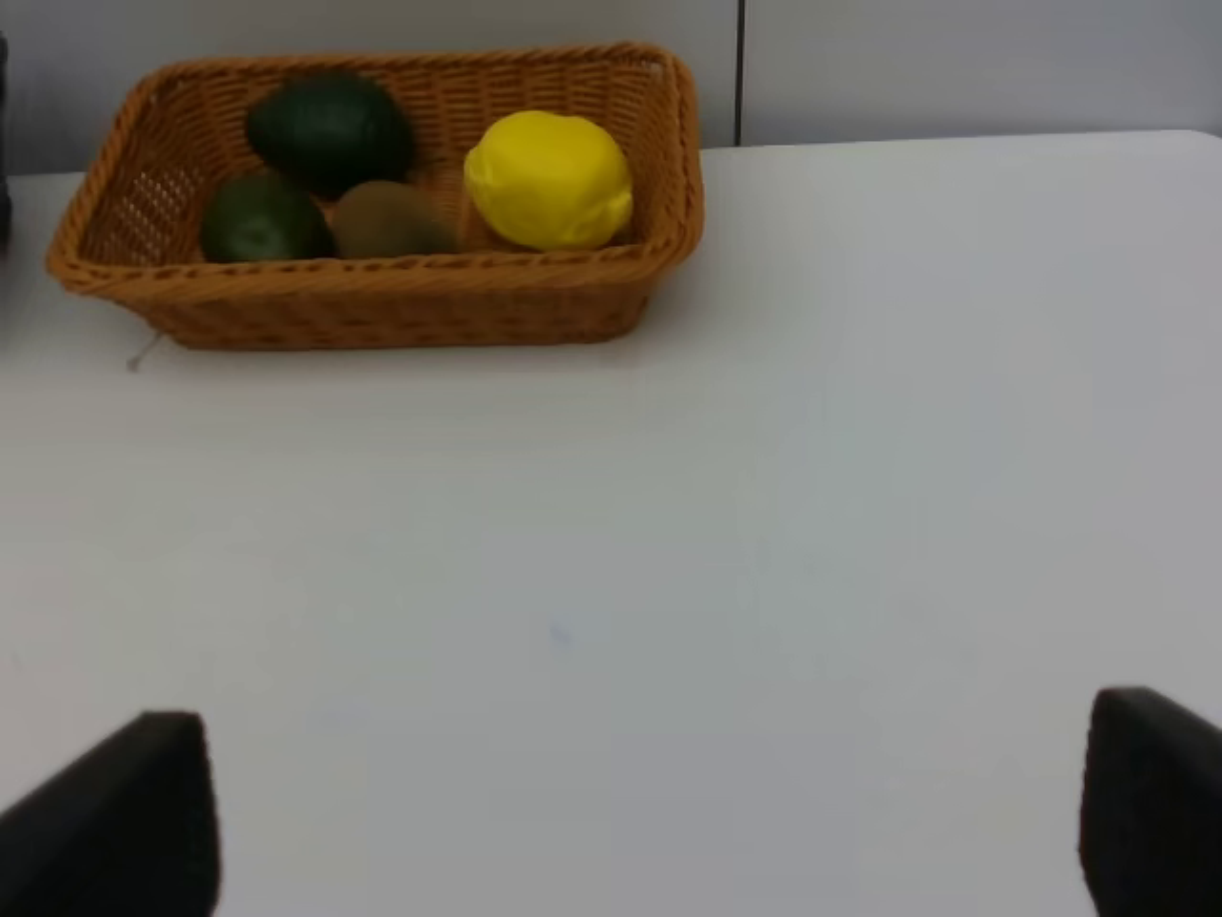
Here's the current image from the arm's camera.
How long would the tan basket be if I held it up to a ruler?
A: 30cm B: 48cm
A: 30cm
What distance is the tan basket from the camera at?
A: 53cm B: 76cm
A: 53cm
